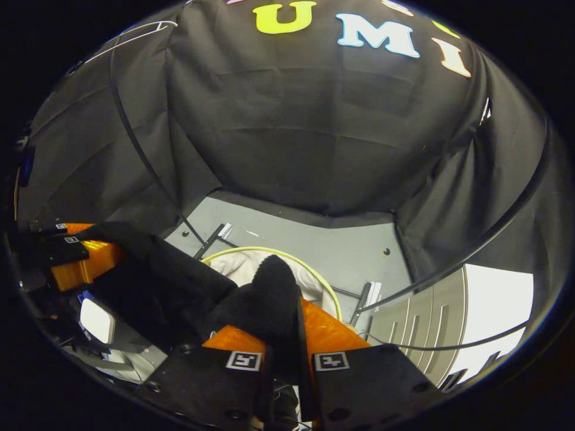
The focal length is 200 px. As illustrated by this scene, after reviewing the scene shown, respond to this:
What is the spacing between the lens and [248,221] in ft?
3.505

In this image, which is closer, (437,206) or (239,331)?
(239,331)

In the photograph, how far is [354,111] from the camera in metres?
0.630

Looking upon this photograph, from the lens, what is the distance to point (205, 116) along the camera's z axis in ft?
2.473

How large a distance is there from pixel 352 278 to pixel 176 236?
100.7 cm

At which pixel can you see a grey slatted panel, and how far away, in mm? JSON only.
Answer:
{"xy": [429, 312], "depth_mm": 277}

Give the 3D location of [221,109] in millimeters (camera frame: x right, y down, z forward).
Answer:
(-300, -553, 719)

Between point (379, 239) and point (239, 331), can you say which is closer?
point (239, 331)

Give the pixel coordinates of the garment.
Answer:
(165, 282)

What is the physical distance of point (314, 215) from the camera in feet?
3.507

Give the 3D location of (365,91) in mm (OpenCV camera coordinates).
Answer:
(305, -556, 555)

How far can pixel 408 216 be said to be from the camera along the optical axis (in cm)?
90.0

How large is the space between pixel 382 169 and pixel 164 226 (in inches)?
50.05

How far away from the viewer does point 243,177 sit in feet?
3.321

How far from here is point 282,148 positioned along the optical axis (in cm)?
82.8

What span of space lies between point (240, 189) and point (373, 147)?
76.4cm

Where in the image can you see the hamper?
(261, 249)

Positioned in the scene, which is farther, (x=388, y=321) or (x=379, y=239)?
(x=379, y=239)

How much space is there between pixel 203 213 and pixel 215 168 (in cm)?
33.1

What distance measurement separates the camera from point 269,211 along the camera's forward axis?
1108mm
